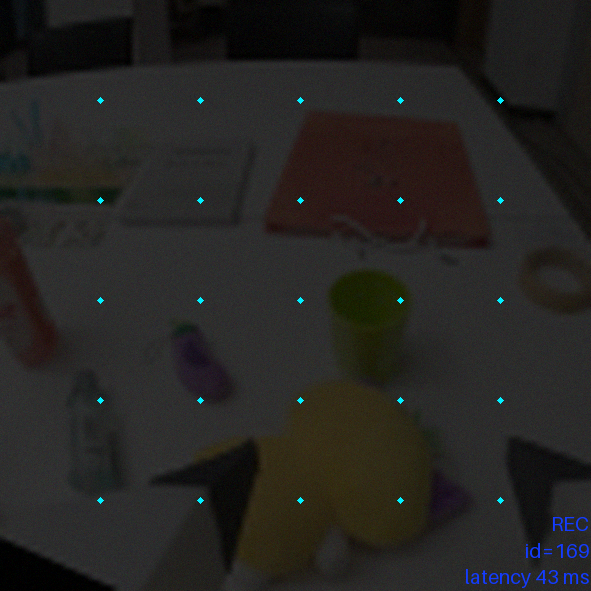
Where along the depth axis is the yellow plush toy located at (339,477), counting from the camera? 30 centimetres
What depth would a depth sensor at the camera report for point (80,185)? 68 centimetres
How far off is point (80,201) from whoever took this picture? 69 centimetres
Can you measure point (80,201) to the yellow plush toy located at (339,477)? 58 centimetres
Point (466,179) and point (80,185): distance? 60 centimetres
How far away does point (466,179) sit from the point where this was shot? 69 centimetres
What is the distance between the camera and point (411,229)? 60 centimetres
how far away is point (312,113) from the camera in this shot 89 centimetres
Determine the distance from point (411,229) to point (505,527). 39 centimetres
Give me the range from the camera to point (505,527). 33 centimetres
